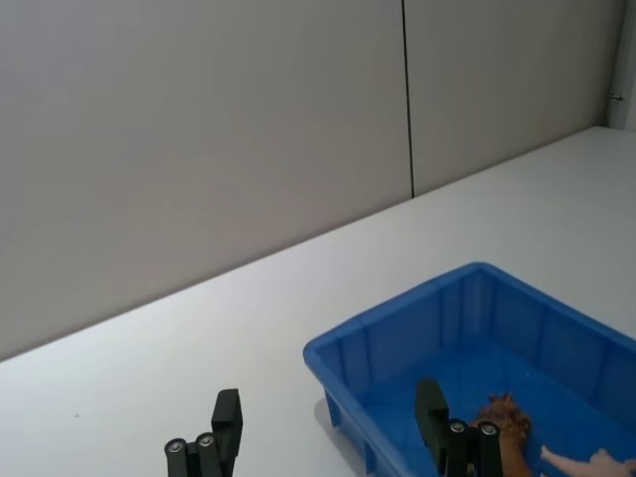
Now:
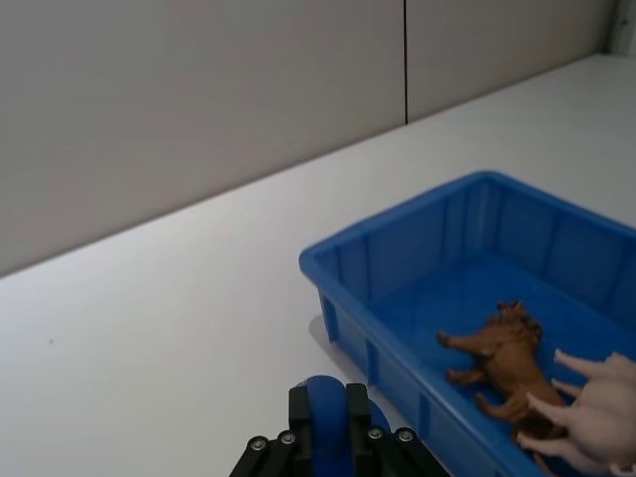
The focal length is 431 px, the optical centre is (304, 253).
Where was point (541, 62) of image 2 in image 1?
[542, 137]
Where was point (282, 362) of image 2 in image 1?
[287, 445]
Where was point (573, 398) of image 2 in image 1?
out of view
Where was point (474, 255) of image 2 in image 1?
[471, 339]
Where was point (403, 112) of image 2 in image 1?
[409, 185]
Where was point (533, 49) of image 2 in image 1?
[532, 126]
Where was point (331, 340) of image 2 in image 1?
[334, 425]
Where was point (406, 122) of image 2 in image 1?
[412, 195]
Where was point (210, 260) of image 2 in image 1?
[224, 337]
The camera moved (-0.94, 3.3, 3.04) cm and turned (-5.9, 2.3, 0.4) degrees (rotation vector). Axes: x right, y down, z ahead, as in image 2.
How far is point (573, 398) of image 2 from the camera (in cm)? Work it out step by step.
Match in image 1: out of view, so can't triangulate
Depth ≈ 24.0 cm
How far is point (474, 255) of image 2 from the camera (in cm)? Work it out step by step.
Match in image 1: (471, 339)
Lens distortion: small
Without the rotation = (471, 339) rotated by (5.9, -2.3, -0.4) degrees = (450, 292)
Disparity in y = 292 - 255 = 37 px
Pixels from centre = 292 - 253 = 39 px
Depth = (focal length × move down - pixels from centre × move ahead) / disparity = (431 × 3.3 - 39 × 3.04) / 37 = (1422.3 - 118.56) / 37 = 1303.74 / 37 = 35.2 cm
